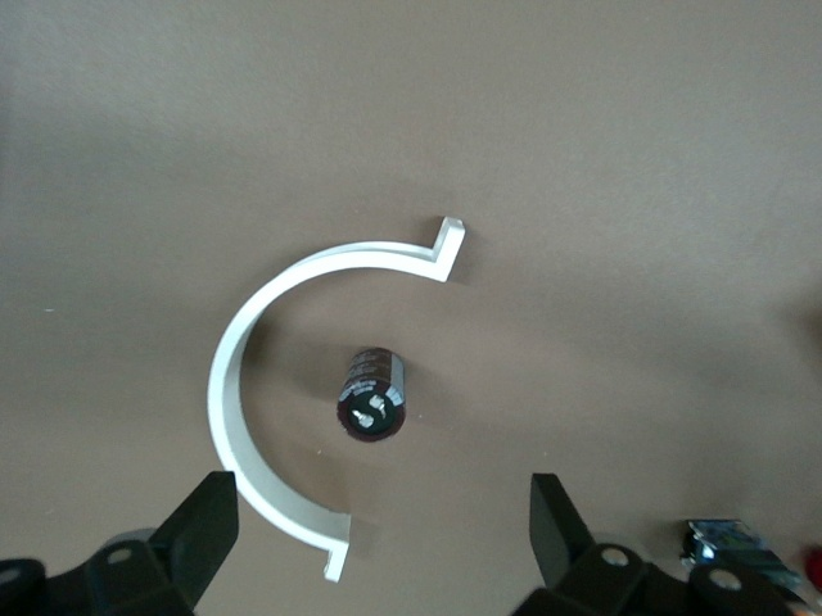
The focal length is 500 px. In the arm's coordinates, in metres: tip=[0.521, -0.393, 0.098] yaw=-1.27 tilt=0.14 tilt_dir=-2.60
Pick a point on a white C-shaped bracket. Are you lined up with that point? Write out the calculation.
White C-shaped bracket: pixel (225, 389)
Where the gripper would land: (386, 428)
Gap right in the image ≈ -0.077 m
Gap up in the image ≈ 0.011 m
Image right, in the arm's axes = (cos(yaw), sin(yaw)) = (cos(-1.27), sin(-1.27)) = (0.296, -0.955)
Image up, in the arm's axes = (-sin(yaw), cos(yaw)) = (0.955, 0.296)
Move = gap right × image right + gap up × image up = -0.077 × (0.296, -0.955) + 0.011 × (0.955, 0.296) = (-0.012, 0.077) m
Target = tip + move = (0.521, -0.393) + (-0.012, 0.077) = (0.509, -0.316) m
Length of the move = √((-0.012)² + 0.077²) = 0.078 m
Lined up (within 0.02 m)? 0.078 ≥ 0.02, so no
